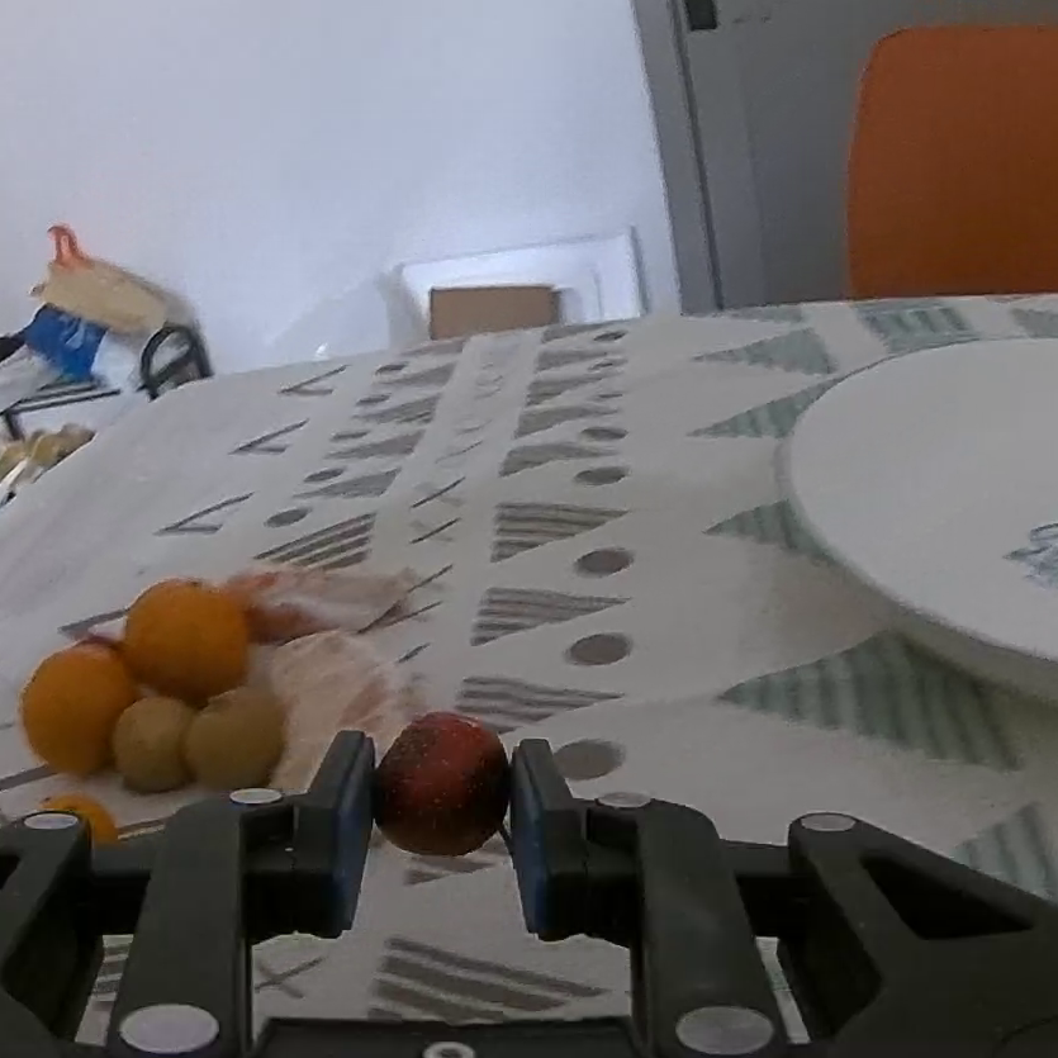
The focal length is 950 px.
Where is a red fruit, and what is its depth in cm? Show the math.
Position in the image: (439, 788)
Endpoints: (441, 713), (441, 857)
Size in pixels = 857 - 713 = 144 px
Real size ≈ 2.0 cm
Depth = focal length · real size / size in pixels = 950 · 2.0 / 144 = 13.2 cm
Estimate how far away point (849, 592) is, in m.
0.269
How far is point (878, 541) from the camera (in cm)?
26.2
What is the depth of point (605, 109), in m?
1.580
